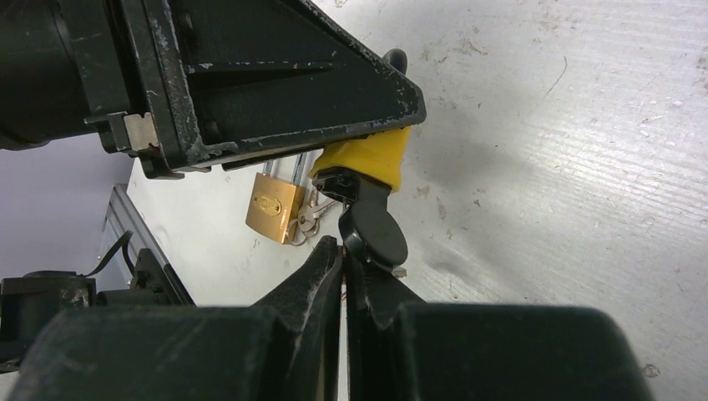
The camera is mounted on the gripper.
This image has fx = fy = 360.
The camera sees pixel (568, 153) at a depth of 16.1 cm.
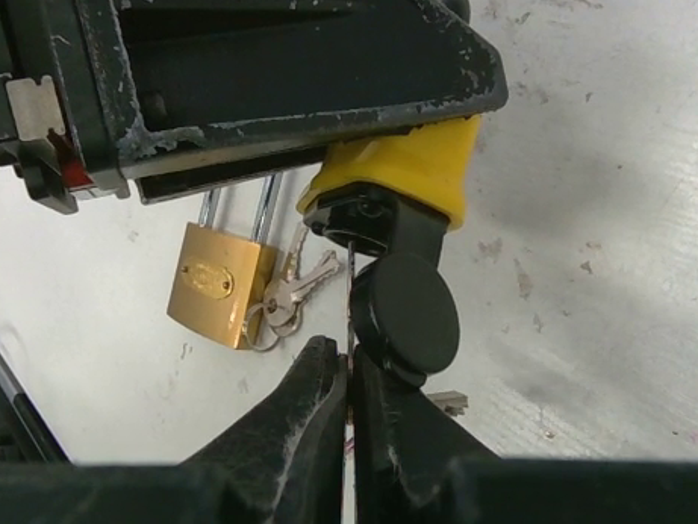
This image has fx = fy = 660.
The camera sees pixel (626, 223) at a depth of 18.4 cm.
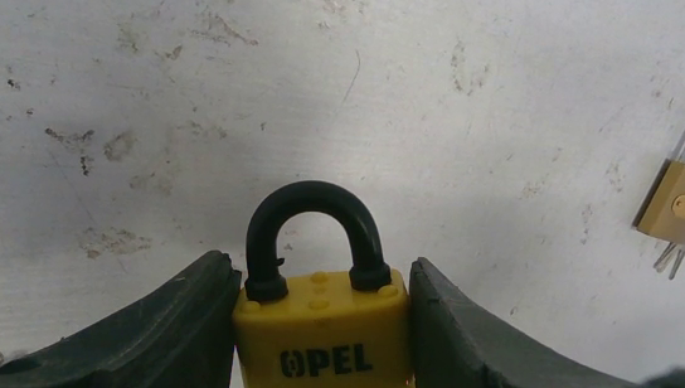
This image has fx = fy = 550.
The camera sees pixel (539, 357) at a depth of 8.0 cm.
